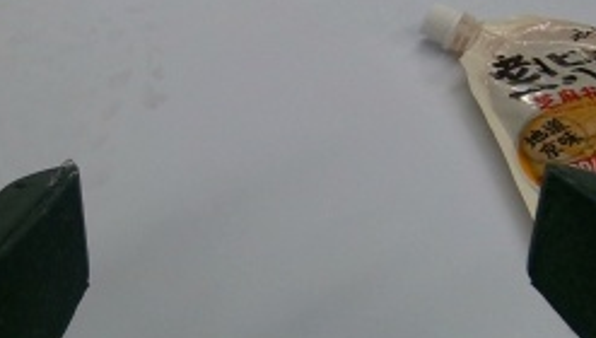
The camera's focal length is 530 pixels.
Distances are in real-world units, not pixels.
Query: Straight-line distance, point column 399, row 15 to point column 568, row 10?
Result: 0.090 m
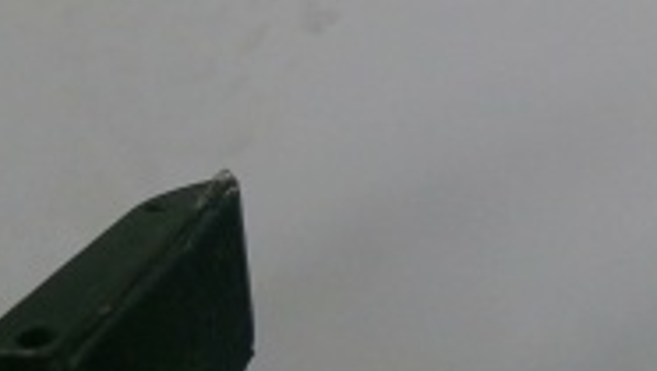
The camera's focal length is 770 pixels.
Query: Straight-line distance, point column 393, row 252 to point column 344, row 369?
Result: 0.032 m
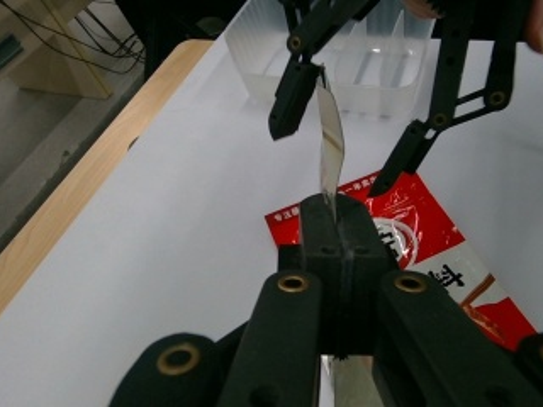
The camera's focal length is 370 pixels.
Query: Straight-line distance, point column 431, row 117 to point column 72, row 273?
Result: 0.382 m
